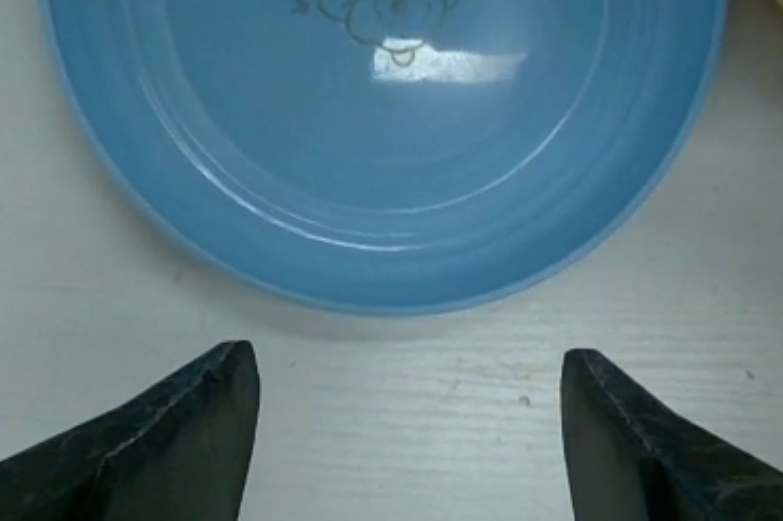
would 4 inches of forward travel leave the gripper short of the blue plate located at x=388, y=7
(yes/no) yes
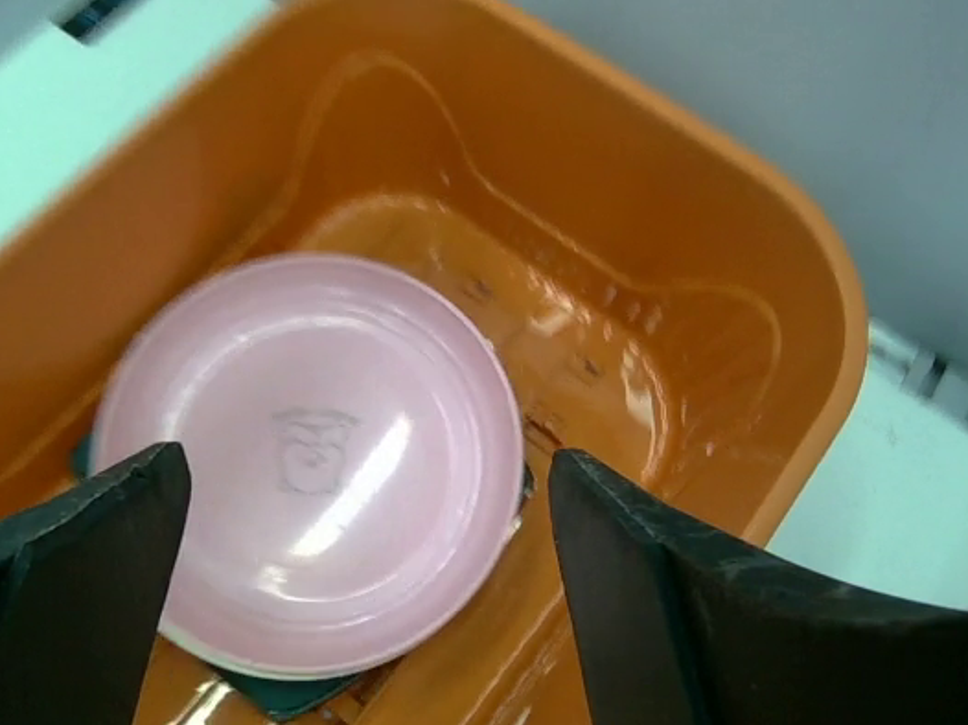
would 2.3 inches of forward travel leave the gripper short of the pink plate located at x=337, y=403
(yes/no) yes
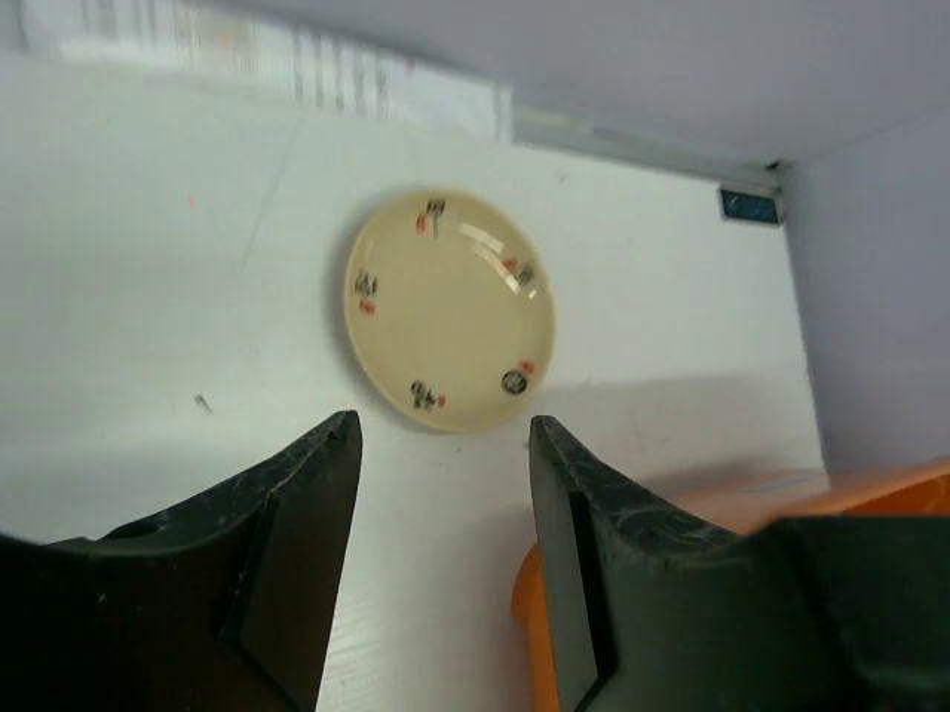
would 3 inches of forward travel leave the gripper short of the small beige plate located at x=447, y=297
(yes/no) yes
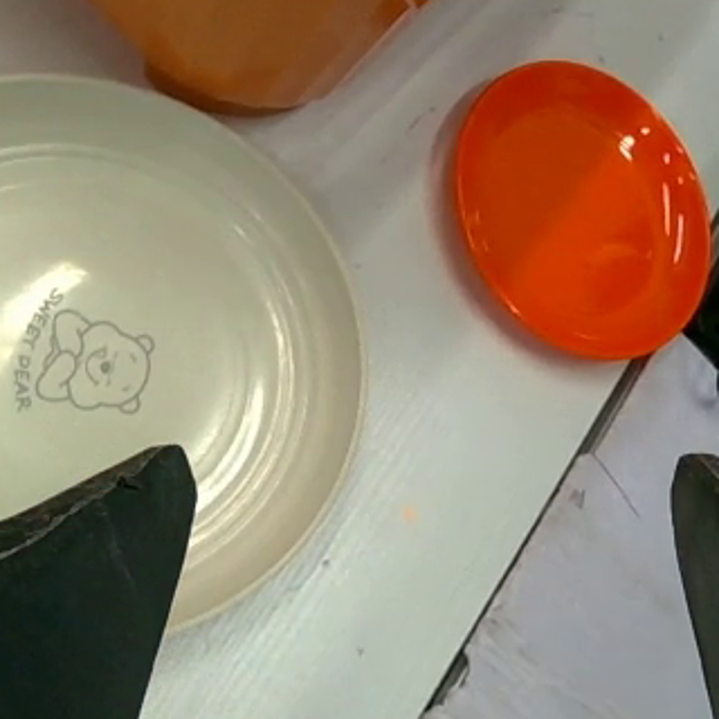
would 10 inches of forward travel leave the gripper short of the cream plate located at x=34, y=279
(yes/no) no
